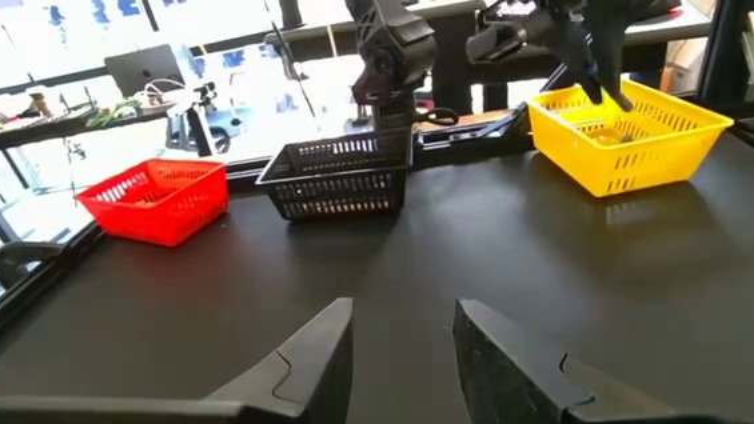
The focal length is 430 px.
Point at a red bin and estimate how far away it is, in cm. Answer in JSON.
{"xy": [138, 211], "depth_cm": 44.1}
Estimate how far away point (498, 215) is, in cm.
39.6
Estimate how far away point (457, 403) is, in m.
0.24
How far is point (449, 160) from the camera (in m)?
0.52
